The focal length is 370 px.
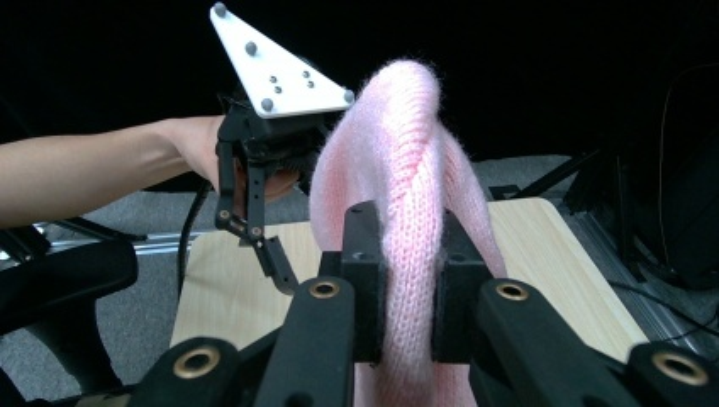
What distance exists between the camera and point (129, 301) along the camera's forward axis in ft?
4.063

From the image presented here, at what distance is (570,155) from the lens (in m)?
1.454

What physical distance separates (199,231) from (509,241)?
1.169m

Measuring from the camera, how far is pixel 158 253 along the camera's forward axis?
1.372m

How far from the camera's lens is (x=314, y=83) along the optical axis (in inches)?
9.31

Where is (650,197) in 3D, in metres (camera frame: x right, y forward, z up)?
(1.046, 1.312, 0.021)

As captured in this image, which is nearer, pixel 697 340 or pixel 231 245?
pixel 231 245

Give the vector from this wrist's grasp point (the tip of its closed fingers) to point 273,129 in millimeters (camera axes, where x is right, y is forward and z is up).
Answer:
(-64, 125, 54)

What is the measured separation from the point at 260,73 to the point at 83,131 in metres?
1.191

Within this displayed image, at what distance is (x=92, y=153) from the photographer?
0.358 m

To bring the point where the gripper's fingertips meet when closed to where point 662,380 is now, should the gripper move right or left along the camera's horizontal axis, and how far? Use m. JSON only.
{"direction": "right", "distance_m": 0.034}

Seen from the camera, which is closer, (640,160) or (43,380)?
(43,380)

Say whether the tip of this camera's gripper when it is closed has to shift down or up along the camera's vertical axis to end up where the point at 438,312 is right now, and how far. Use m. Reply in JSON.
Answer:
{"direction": "down", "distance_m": 0.017}

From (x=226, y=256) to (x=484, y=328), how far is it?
1.773ft

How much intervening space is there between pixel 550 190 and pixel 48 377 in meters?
1.934

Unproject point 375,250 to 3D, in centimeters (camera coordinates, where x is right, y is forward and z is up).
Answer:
(0.4, 8.0, -1.0)

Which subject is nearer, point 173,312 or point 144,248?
point 173,312

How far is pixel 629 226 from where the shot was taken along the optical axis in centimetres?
137.0

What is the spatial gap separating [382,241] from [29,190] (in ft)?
1.448

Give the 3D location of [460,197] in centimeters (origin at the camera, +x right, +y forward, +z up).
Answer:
(3.2, 11.6, 0.2)

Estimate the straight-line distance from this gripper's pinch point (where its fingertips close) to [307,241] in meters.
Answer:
0.477

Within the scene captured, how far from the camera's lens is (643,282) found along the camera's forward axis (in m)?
1.317

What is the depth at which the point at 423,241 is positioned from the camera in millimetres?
80

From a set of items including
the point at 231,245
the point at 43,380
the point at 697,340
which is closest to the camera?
the point at 231,245

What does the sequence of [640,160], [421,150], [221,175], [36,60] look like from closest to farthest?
[421,150], [221,175], [36,60], [640,160]

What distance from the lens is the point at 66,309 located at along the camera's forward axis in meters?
0.473

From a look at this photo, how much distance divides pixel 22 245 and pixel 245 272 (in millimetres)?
1249
